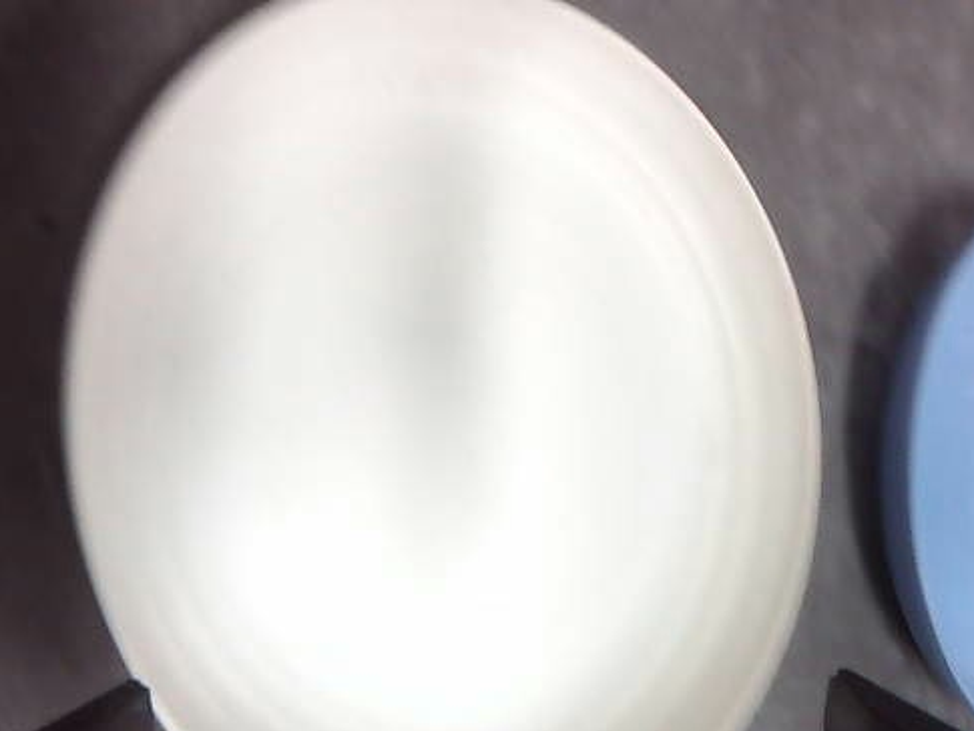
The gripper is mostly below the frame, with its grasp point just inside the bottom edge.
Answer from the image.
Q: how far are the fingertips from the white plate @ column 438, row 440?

about 0.116 m

